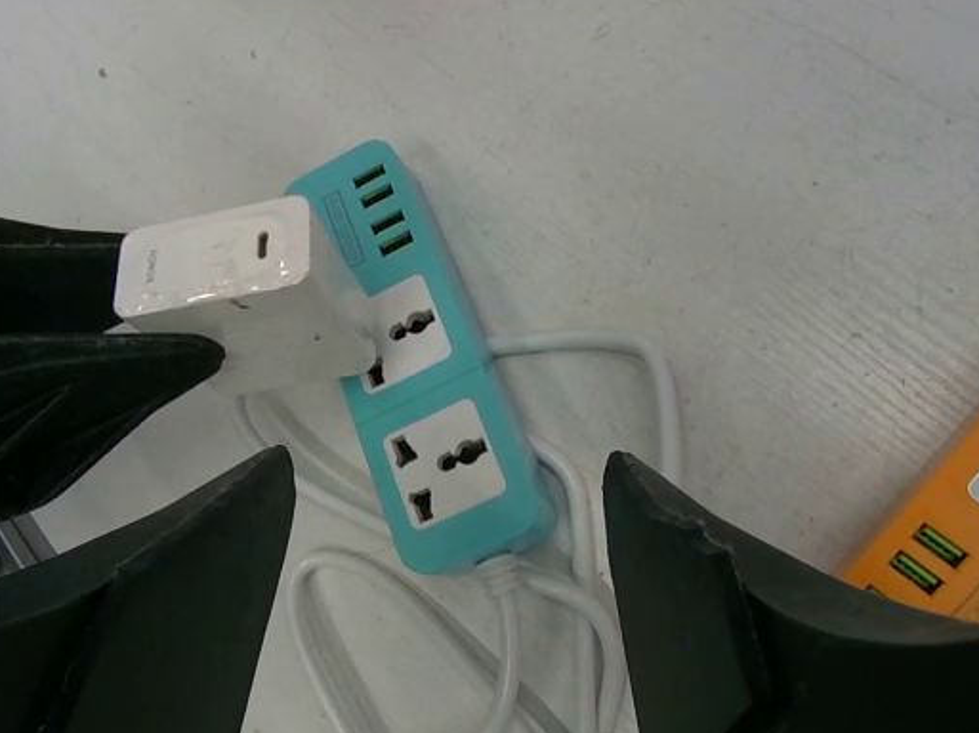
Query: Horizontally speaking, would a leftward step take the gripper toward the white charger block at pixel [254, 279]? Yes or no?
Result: Yes
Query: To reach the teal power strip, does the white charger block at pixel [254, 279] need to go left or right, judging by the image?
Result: Right
